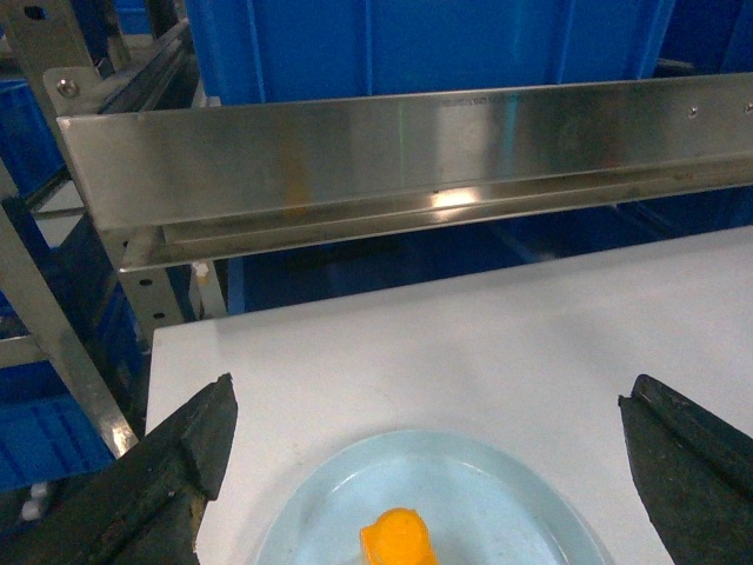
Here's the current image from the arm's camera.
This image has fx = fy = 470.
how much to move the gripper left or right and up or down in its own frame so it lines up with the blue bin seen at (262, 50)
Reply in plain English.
Aligning the claw with the blue bin seen at (262, 50) in the gripper's frame takes 3.1 in left and 2.1 in up.
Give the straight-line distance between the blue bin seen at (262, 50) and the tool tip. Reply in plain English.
Right now, the blue bin seen at (262, 50) is 10.1 in from the gripper tips.
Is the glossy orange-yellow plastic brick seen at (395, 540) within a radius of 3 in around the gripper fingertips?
Nope
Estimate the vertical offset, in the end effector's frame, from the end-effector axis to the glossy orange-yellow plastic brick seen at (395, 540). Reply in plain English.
The TCP, moving up or down in the gripper's own frame to center on the glossy orange-yellow plastic brick seen at (395, 540), needs to go 5.3 in down.
